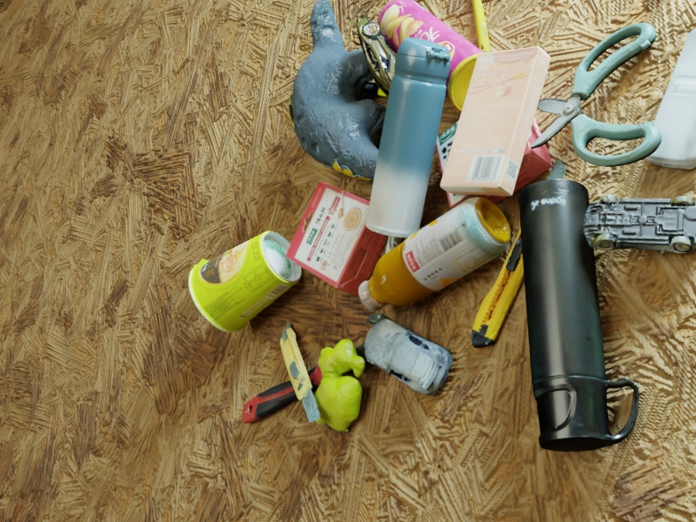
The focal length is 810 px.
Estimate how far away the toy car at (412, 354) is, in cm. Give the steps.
Opposite edges: (366, 335), (447, 378)
Real size parallel to the image plane ≈ 10.0 cm
Size in pixels = √((447 − 366)² + (378 − 335)²) = 92 px
Depth = focal length × real size ÷ size in pixels = 810 × 10.0 ÷ 92 = 88.0 cm
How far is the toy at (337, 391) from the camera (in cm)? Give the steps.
Opposite edges: (345, 339), (335, 430)
Real size parallel to the image plane ≈ 10.6 cm
Size in pixels = √((345 − 335)² + (430 − 339)²) = 92 px
Depth = focal length × real size ÷ size in pixels = 810 × 10.6 ÷ 92 = 93.3 cm
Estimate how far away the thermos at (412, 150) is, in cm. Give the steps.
Opposite edges: (427, 40), (390, 236)
Real size parallel to the image plane ≈ 22.6 cm
Size in pixels = √((427 − 390)² + (236 − 40)²) = 199 px
Depth = focal length × real size ÷ size in pixels = 810 × 22.6 ÷ 199 = 92.0 cm
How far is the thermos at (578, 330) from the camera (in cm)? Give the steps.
Opposite edges: (554, 178), (593, 448)
Real size parallel to the image plane ≈ 24.9 cm
Size in pixels = √((593 − 554)² + (448 − 178)²) = 273 px
Depth = focal length × real size ÷ size in pixels = 810 × 24.9 ÷ 273 = 73.9 cm
